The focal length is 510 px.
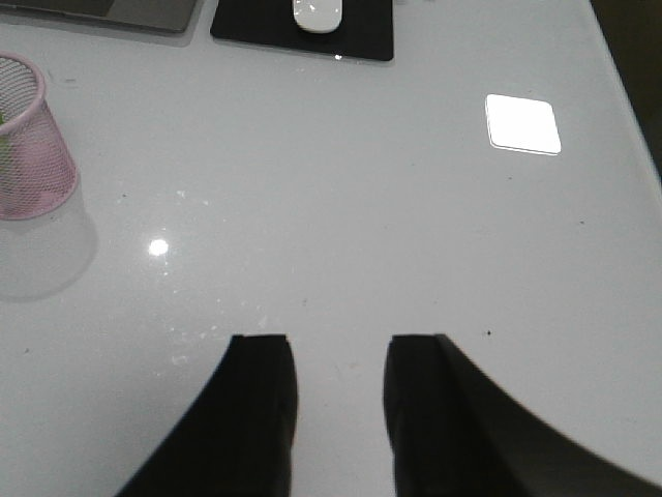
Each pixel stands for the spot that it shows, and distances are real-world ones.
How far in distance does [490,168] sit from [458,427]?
46.1cm

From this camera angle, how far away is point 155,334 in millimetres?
378

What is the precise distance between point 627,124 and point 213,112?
0.451 meters

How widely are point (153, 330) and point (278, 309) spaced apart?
0.094m

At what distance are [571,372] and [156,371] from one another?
1.030ft

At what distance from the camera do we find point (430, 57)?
59.7 centimetres

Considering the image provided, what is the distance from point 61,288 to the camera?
1.279ft

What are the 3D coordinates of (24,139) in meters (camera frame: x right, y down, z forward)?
(-0.214, -0.069, 0.363)

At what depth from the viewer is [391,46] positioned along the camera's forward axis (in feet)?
1.963

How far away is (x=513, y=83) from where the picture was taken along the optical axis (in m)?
0.589

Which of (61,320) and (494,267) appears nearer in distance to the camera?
(61,320)

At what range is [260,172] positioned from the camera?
0.474 meters

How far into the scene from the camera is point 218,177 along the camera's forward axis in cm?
46.4

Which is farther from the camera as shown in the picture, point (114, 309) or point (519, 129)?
point (519, 129)

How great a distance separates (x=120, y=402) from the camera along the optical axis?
35.0cm

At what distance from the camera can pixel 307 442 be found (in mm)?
349

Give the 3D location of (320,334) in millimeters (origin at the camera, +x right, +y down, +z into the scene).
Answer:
(-6, 76, 392)

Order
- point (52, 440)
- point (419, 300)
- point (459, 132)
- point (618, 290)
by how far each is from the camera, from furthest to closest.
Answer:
point (459, 132), point (618, 290), point (419, 300), point (52, 440)

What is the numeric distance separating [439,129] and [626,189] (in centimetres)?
19.5

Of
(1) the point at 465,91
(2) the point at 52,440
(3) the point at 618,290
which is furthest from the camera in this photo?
(1) the point at 465,91

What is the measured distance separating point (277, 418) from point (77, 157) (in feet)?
1.451

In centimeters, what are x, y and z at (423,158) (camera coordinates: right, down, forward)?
(9.5, -7.7, 50.7)

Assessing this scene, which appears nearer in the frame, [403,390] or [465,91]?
[403,390]
